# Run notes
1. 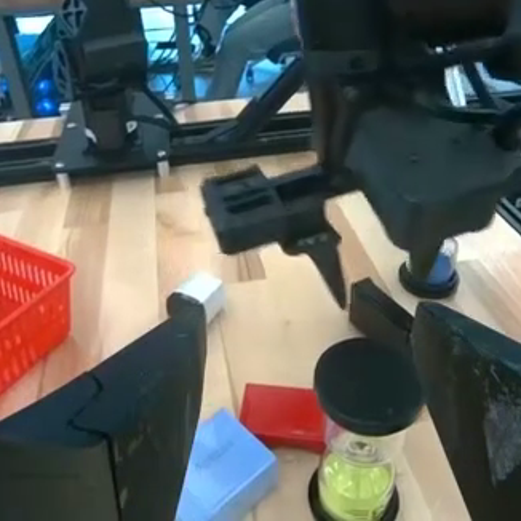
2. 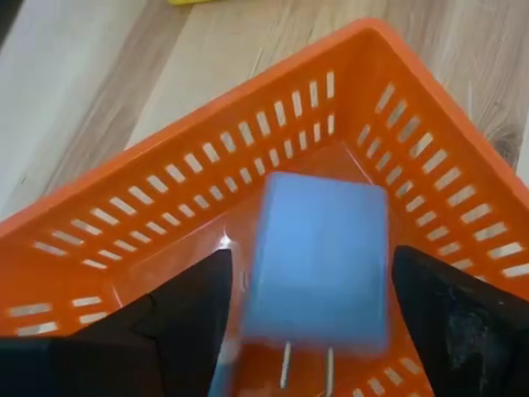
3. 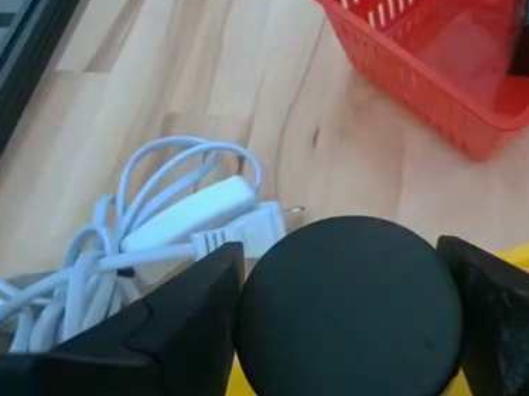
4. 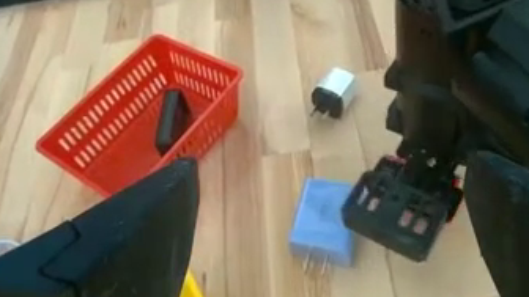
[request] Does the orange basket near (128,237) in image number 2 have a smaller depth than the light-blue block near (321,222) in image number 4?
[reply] yes
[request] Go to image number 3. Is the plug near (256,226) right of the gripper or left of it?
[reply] left
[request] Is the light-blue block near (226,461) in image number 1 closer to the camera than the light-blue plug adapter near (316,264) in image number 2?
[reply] no
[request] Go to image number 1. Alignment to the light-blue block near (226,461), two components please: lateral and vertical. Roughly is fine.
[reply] 0.03 metres to the left / 0.14 metres down
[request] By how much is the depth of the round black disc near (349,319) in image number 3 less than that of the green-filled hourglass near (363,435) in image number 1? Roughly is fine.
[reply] 0.11 metres
